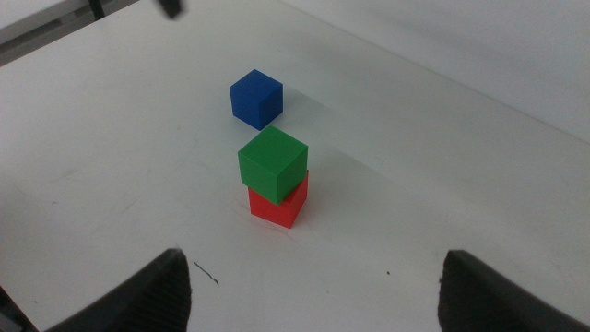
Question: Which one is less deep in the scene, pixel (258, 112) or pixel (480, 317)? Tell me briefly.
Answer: Comparing pixel (258, 112) with pixel (480, 317), the nearer to the camera is pixel (480, 317).

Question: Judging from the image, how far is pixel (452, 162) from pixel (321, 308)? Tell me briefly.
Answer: Pixel (321, 308) lies at a distance from pixel (452, 162) of about 26.1 cm.

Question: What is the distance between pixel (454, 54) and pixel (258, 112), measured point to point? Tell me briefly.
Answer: As the crow flies, pixel (454, 54) to pixel (258, 112) is 32.0 cm.

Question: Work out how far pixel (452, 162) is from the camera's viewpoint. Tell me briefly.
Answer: Pixel (452, 162) appears at a camera distance of 54.2 cm.

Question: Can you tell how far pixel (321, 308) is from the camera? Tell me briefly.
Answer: The distance from the camera to pixel (321, 308) is 41.8 cm.

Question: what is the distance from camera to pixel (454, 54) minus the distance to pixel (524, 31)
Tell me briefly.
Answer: The extra depth of pixel (454, 54) over pixel (524, 31) is 8.7 cm.

